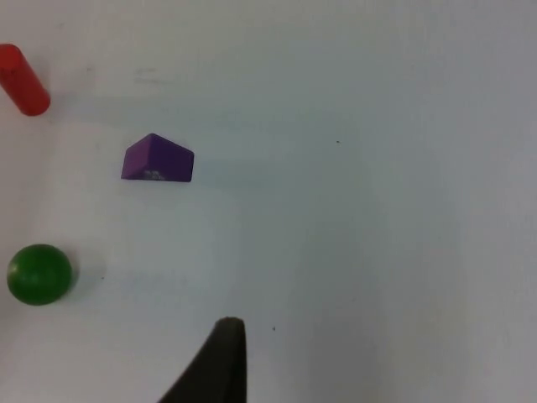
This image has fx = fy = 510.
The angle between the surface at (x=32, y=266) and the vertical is 77°.
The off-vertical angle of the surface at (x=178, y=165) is 39°.
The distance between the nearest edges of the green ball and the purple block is 3.1 inches.
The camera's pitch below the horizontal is 65°.
